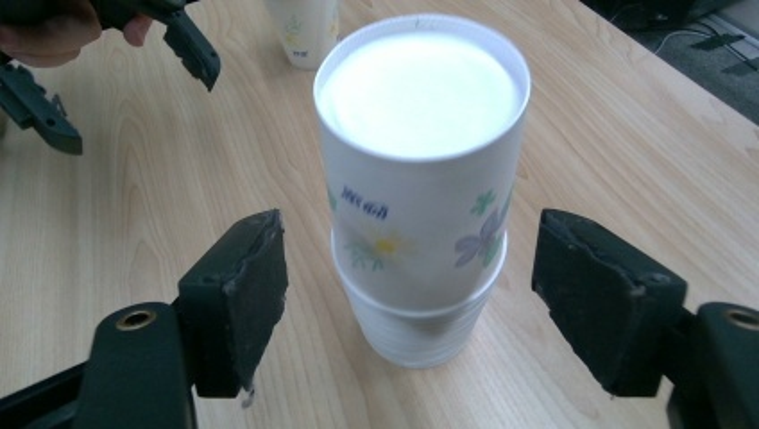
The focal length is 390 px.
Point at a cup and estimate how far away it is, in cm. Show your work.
Pixel: (317, 31)
Endpoints: (278, 34), (337, 34)
Size in the image = 337 - 278 = 59 px
Real size ~ 5.4 cm
Distance = focal length * real size / size in the image = 390 * 5.4 / 59 = 35.7 cm
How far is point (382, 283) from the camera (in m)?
0.135
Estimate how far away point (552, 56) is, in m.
0.366
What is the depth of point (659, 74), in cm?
34.0
